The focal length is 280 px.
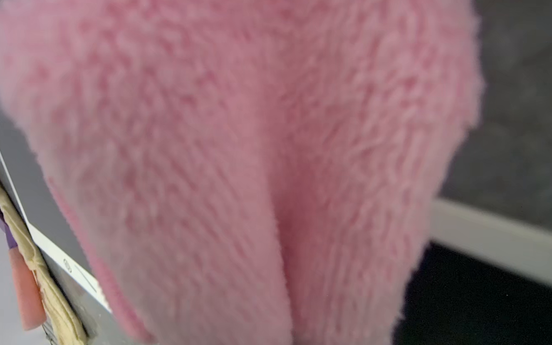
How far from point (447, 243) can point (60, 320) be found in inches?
16.72

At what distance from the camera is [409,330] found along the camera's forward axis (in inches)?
3.18

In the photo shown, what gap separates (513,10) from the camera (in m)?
0.049

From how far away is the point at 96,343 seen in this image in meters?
0.295

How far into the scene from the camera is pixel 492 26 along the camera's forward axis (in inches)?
2.01

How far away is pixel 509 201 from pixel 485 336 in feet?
0.102

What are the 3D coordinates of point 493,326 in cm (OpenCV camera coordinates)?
(4.6, 3.1, 6.7)

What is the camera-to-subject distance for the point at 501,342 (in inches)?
2.66

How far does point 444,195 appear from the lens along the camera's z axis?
0.210 feet

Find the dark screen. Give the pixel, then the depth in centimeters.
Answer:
[514,334], 6.5 centimeters

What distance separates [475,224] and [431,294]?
0.070ft

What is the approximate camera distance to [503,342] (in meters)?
0.067

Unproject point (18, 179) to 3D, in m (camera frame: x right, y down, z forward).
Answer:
(-0.237, 0.006, 0.230)

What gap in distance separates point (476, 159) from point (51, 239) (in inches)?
12.24

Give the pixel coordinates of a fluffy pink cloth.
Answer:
(233, 139)

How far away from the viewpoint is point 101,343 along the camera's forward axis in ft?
0.928
